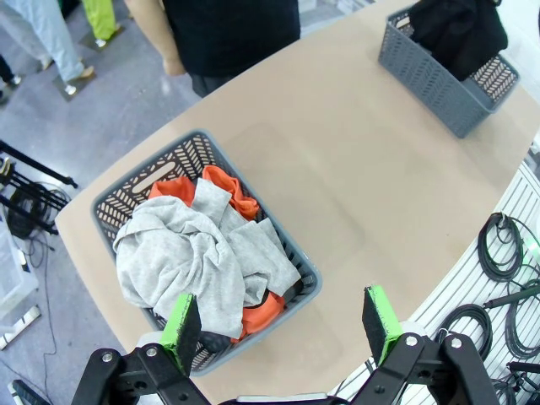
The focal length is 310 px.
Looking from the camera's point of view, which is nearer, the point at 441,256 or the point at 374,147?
the point at 441,256

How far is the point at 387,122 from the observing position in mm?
596

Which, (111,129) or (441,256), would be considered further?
(111,129)

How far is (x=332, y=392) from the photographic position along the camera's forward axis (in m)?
0.56

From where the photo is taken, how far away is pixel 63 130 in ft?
5.43

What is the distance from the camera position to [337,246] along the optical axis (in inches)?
20.51

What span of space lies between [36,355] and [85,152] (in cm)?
125.5

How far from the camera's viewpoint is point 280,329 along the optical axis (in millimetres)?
480

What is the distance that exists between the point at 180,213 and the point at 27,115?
228.6 cm

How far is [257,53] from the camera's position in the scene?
75.9 cm

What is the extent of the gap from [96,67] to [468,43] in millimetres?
2244

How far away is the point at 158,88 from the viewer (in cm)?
172.1

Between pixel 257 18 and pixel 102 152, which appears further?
pixel 102 152

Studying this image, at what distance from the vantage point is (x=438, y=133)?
588 mm

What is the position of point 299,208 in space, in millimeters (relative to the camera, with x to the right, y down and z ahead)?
(54, 10, 543)

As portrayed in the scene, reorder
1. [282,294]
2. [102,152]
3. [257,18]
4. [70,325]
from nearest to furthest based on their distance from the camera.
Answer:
[282,294]
[257,18]
[70,325]
[102,152]

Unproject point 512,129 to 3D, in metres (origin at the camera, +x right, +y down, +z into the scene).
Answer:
(0.626, -0.189, 0.594)

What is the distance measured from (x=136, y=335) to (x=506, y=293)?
0.87m

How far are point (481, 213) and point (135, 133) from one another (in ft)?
5.52

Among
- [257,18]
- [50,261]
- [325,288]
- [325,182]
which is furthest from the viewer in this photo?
[50,261]

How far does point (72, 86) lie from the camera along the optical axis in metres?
1.77

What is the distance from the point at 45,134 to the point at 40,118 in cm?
18.9

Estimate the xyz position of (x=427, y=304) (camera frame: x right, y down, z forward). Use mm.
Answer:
(364, 233, 616)
